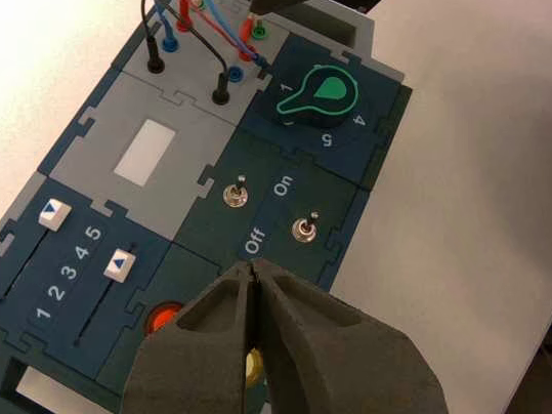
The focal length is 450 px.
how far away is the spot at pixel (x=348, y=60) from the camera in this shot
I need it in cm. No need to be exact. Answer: 37 centimetres
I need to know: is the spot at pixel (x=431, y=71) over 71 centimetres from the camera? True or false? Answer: false
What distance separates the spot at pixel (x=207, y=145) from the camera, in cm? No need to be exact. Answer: 32 centimetres
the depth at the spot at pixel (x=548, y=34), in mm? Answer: 532 millimetres
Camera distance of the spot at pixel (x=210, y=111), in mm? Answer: 332 millimetres
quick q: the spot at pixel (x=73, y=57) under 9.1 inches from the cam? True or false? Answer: false
